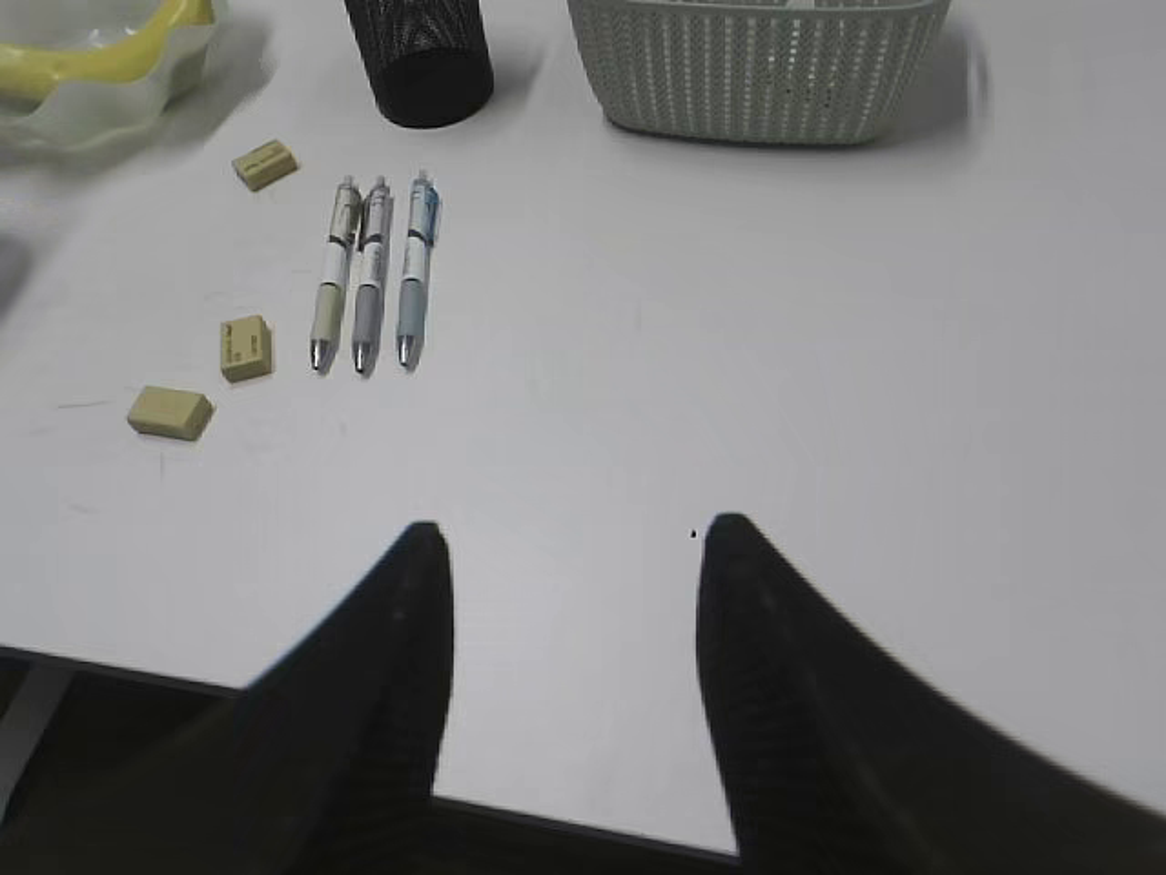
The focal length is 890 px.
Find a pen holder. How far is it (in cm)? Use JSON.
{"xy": [421, 62], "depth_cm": 52.4}
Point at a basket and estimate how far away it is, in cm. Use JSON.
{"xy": [756, 82], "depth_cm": 46.8}
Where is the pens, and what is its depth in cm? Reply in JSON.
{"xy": [374, 274], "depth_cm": 46.6}
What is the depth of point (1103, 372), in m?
0.392
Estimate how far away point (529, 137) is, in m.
0.533
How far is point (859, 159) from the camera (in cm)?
49.3
